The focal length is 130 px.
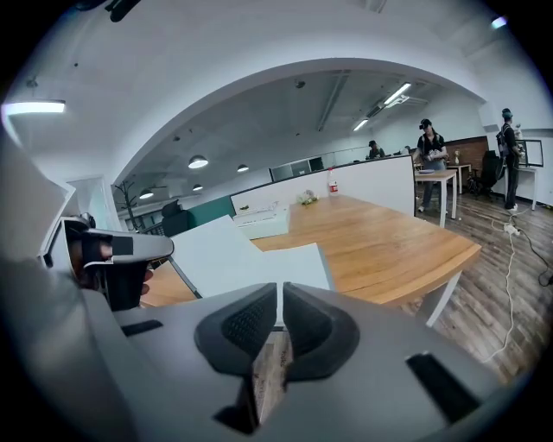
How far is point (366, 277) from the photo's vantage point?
18.0 cm

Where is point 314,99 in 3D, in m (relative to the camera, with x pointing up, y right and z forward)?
(3.707, 1.055, 3.125)

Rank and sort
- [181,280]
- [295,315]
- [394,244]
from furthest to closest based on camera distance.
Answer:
1. [181,280]
2. [394,244]
3. [295,315]

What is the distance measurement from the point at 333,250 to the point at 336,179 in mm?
864

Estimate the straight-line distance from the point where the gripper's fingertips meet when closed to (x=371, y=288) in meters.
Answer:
0.16

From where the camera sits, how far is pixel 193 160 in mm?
2703

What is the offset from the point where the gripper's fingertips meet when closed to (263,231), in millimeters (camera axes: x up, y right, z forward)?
(6, -53, 378)

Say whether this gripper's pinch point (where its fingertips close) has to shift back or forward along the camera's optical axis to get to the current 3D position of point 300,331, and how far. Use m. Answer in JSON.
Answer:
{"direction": "back", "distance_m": 0.029}

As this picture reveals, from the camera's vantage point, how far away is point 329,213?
0.57 metres

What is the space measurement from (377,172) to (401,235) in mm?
965

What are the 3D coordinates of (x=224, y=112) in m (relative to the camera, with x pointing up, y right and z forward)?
(2.886, -1.502, 2.784)

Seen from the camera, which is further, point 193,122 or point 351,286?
point 193,122

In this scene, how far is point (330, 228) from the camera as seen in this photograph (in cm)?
41.7

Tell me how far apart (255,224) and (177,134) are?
4.19m

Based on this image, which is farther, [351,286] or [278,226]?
[278,226]

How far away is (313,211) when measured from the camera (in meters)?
0.67

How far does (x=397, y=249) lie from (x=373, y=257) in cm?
5.8

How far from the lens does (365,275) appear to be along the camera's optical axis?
0.18 metres

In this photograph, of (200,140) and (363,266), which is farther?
(200,140)

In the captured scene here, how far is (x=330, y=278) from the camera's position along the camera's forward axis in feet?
0.67

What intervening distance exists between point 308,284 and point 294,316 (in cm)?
13.0

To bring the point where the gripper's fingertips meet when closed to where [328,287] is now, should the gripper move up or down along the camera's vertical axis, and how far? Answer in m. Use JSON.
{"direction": "down", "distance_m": 0.054}

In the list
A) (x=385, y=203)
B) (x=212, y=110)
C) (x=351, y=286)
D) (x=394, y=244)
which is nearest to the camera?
(x=351, y=286)

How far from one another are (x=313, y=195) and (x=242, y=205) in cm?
61.6

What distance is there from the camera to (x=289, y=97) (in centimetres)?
290.0

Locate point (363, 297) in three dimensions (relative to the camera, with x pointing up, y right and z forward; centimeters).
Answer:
(-11.0, 11.7, 14.9)

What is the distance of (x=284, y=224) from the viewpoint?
0.47 metres
